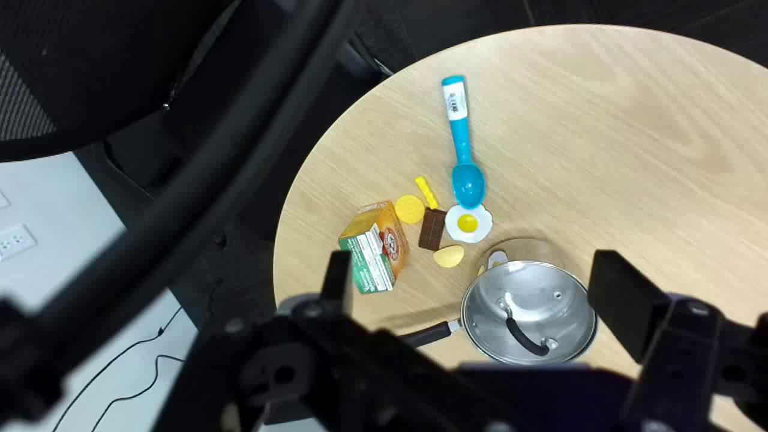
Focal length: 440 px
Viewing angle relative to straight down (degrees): 28
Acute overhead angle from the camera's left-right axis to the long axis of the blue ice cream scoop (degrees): 81
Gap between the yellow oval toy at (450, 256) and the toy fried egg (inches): 0.5
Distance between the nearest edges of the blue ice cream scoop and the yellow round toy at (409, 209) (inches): 2.3
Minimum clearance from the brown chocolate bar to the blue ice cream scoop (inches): 1.6
